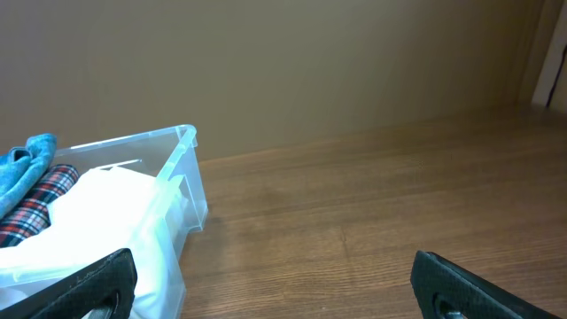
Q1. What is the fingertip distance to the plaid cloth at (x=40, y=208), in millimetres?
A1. 369 millimeters.

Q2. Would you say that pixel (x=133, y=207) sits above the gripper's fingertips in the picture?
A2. Yes.

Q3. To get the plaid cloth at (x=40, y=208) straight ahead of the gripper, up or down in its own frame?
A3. Down.

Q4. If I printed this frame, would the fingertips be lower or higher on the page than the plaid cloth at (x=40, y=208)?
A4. Lower.

